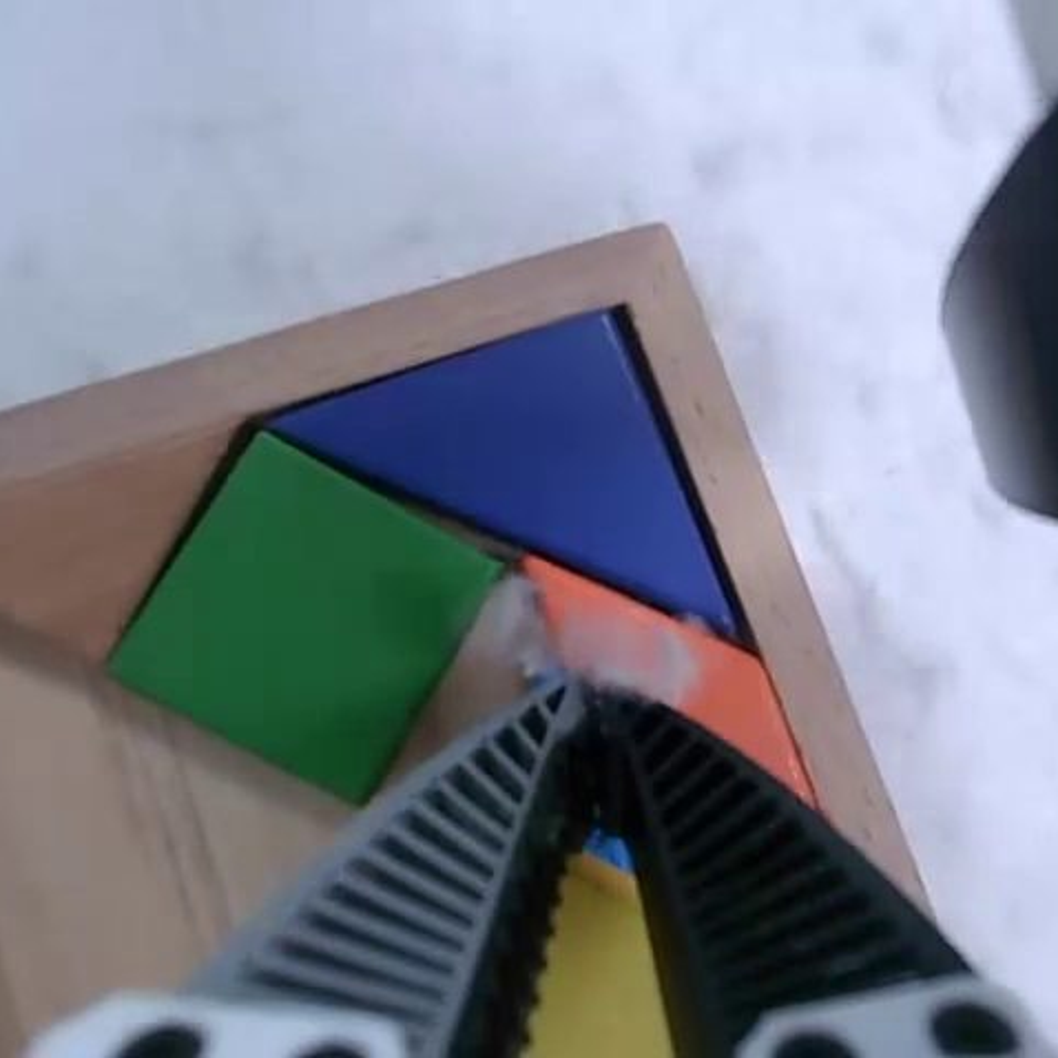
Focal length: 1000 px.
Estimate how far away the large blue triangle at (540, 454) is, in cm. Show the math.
Actual span ≈ 3.1 cm
Edge pixels: (504, 541), (602, 311)
Span in pixels = √((602 − 504)² + (541 − 311)²) = 250 px
Depth = focal length × actual span / span in pixels = 1000 × 3.1 / 250 = 12.4 cm
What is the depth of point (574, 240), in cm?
13.1
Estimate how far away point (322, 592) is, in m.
0.117
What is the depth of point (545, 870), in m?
0.097
